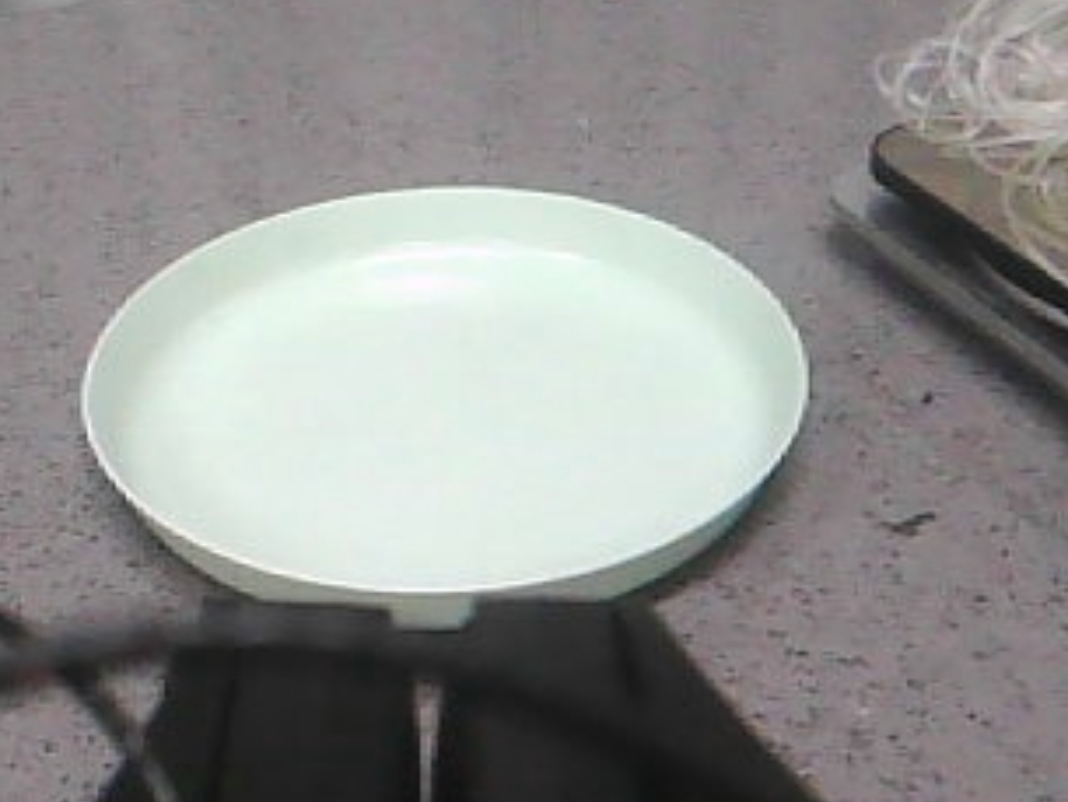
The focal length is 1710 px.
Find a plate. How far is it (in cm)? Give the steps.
Pixel: (418, 401)
Edge pixels: (85, 404), (803, 404)
Size in pixels = 803 - 85 = 718 px
True size ~ 17.9 cm
Distance = focal length * true size / size in pixels = 1710 * 17.9 / 718 = 42.6 cm
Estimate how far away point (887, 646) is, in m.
0.373
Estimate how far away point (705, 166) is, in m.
0.572
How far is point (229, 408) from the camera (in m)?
0.457
